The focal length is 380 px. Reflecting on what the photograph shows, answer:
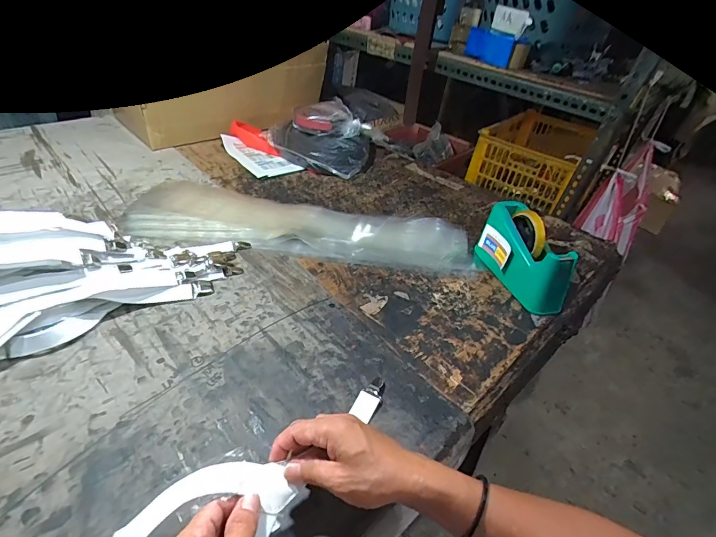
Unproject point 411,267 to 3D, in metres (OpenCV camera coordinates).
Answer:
(0.099, -0.001, 0.706)

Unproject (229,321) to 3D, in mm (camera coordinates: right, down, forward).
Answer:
(-189, 78, 567)

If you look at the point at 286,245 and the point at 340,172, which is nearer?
the point at 286,245

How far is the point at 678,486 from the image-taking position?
1286 mm

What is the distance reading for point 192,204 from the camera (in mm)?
802

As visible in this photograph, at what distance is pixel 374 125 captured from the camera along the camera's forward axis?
1321 mm

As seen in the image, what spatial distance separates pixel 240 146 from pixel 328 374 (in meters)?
0.750

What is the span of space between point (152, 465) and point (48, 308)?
25.8 cm

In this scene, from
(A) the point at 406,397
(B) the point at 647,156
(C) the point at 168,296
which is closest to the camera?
(A) the point at 406,397

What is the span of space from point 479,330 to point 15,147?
3.627ft

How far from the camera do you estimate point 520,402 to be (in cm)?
140.0

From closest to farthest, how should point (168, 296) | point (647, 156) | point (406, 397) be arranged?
point (406, 397) → point (168, 296) → point (647, 156)

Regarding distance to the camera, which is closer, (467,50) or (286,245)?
(286,245)

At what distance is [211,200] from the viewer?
82.3 cm

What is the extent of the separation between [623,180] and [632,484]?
1.023m

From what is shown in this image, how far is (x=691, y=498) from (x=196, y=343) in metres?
1.661

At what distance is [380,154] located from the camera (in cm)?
110.2

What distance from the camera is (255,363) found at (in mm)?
514

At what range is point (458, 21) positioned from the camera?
92.1cm

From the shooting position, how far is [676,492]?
4.205 feet

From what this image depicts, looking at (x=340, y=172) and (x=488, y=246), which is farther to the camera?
(x=340, y=172)

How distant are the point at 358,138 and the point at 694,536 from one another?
1.498m

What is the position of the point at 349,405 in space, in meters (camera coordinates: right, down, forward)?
(-0.010, 0.169, 0.475)
